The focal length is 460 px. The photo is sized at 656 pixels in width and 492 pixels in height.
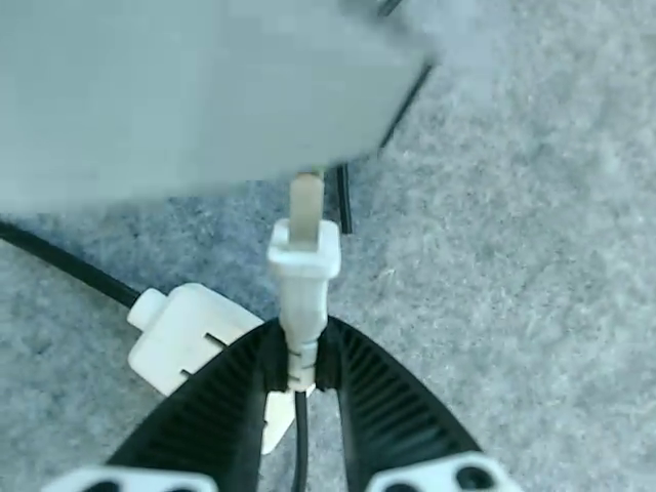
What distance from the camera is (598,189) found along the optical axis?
0.169m

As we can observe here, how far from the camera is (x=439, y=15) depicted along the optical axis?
163mm

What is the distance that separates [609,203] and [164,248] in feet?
0.516

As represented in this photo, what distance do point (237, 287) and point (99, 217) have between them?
0.048m

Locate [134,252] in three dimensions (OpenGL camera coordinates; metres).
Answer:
(-0.065, -0.002, -0.148)

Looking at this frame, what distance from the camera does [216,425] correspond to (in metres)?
0.089

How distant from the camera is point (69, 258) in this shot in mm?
144

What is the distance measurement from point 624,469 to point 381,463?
135mm

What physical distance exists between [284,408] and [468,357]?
0.066 meters

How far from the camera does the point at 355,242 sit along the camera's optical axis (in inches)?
6.20

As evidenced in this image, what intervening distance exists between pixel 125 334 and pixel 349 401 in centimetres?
8.5

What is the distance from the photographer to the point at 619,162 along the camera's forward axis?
17.1cm

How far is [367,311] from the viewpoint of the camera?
15.7 centimetres

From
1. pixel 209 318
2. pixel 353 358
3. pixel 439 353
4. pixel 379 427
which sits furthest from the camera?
pixel 439 353

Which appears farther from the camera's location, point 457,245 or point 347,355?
point 457,245

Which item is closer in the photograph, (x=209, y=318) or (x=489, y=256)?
(x=209, y=318)

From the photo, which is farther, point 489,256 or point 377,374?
point 489,256

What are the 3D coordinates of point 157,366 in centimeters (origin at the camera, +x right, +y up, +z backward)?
(-5.2, -3.4, -13.3)

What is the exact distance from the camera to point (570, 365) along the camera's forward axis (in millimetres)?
166

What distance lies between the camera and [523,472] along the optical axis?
0.531ft

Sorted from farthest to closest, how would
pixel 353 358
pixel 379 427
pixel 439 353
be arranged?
pixel 439 353 → pixel 353 358 → pixel 379 427

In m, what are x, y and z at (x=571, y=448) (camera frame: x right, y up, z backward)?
(0.082, -0.071, -0.164)

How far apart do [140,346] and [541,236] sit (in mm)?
137
